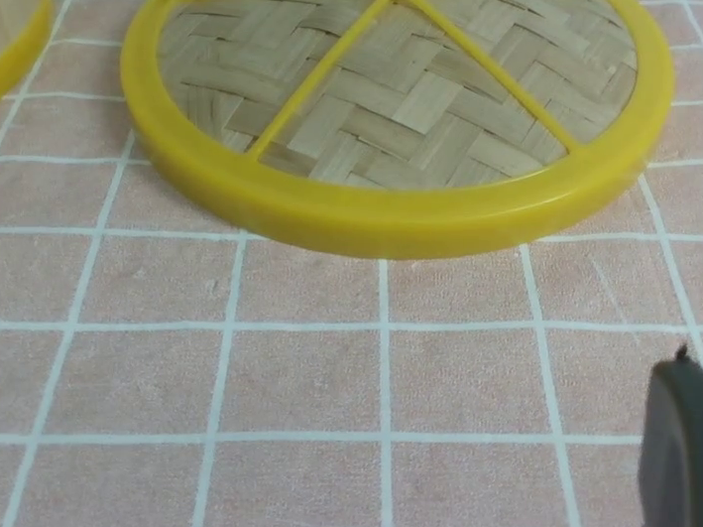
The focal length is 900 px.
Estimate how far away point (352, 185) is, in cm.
30.5
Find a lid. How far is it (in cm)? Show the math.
Position in the image: (397, 86)
Edges: (120, 74), (670, 102)
Span in the image = sqrt((670 - 120)^2 + (102 - 74)^2) = 551 px
Physical span: about 21.3 cm
Distance = focal length * physical span / span in the image = 900 * 21.3 / 551 = 34.8 cm
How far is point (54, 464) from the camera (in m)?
0.25
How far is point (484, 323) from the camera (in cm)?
28.4
